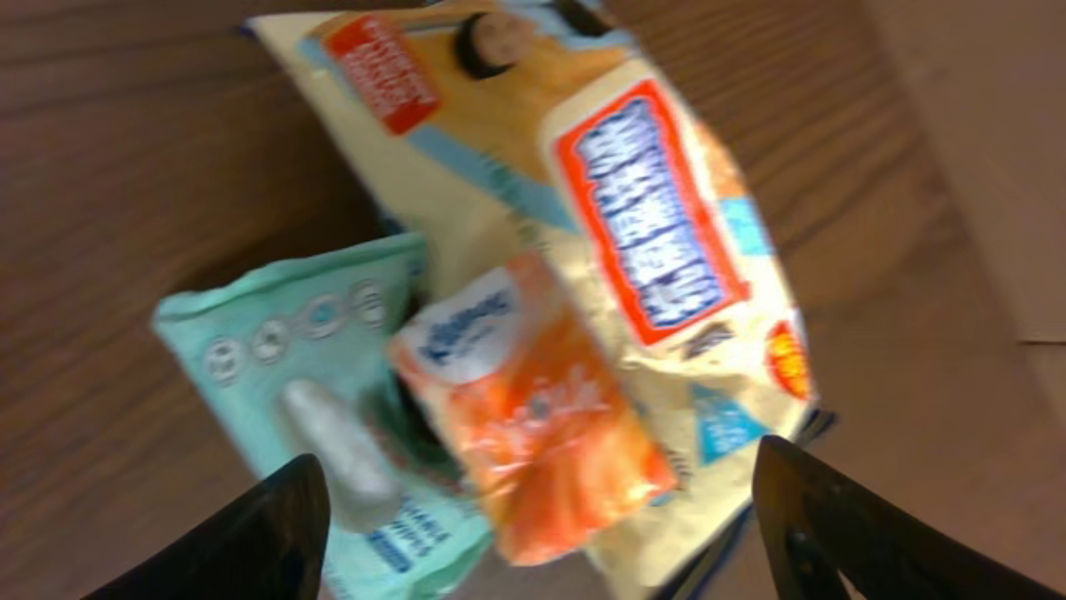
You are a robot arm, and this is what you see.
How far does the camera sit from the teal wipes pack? 5.8 in
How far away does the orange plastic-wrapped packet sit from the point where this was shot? 5.4 in
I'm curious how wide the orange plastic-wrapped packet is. 1.8 in
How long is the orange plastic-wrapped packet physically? 2.8 in
